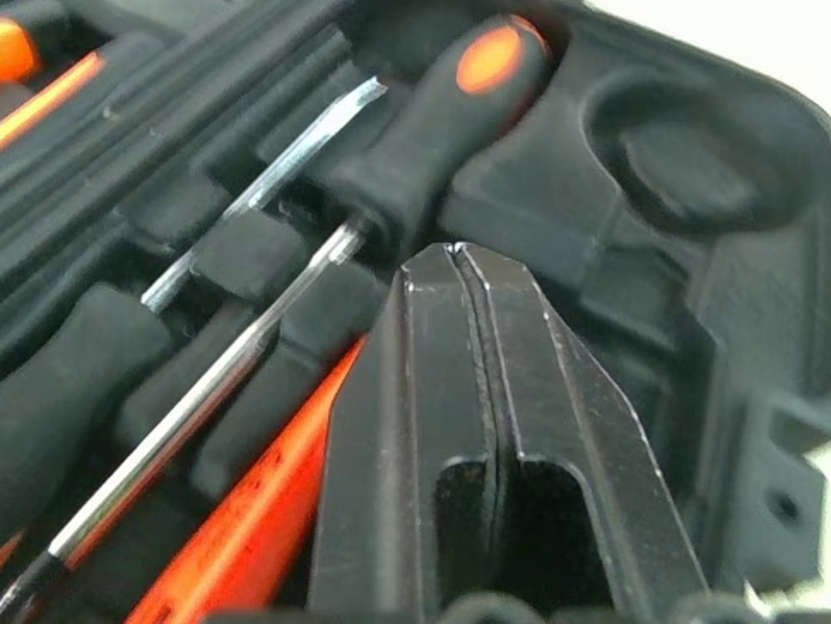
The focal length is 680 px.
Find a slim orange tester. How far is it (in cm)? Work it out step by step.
Position in the image: (257, 506)
Edge pixels: (235, 485), (304, 542)
Apparent size = sqrt((304 - 235)^2 + (542 - 485)^2) = 89 px
Real size ≈ 1.3 cm
Depth = focal length * real size / apparent size = 680 * 1.3 / 89 = 9.9 cm
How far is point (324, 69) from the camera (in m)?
0.161
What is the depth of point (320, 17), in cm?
16.2
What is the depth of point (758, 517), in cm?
9.0
